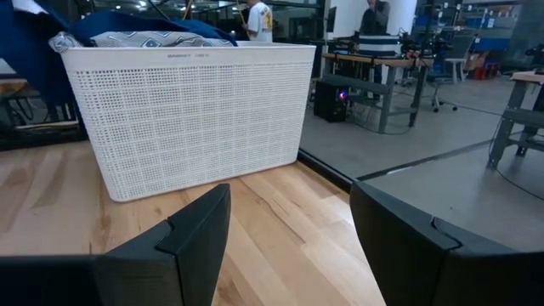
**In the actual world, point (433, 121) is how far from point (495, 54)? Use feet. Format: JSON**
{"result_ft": 9.1}

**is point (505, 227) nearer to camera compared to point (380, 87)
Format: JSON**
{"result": true}

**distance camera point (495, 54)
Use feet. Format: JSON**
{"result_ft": 16.6}

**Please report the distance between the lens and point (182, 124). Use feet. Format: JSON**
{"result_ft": 1.3}

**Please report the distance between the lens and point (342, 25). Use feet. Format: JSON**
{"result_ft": 14.4}

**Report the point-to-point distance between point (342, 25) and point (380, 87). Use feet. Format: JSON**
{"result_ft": 5.9}

